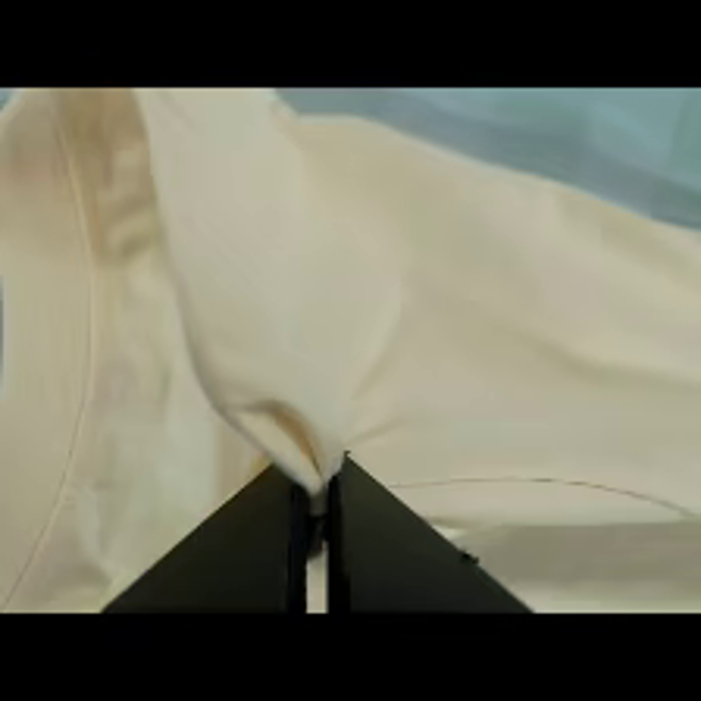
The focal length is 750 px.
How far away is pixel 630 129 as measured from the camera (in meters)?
0.271

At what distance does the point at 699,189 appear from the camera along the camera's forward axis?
28.6 centimetres
